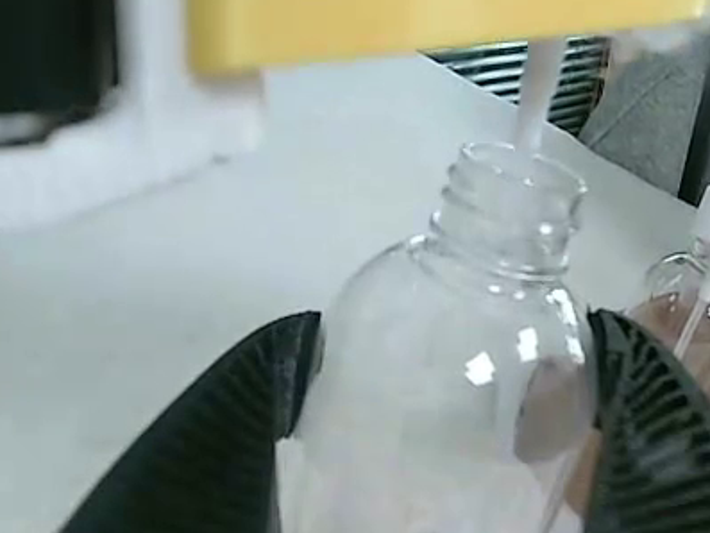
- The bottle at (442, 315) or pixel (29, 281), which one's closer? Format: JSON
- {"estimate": "bottle at (442, 315)"}
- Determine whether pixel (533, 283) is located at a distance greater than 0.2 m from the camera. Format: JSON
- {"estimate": false}
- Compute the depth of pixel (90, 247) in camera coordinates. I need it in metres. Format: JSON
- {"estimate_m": 0.371}
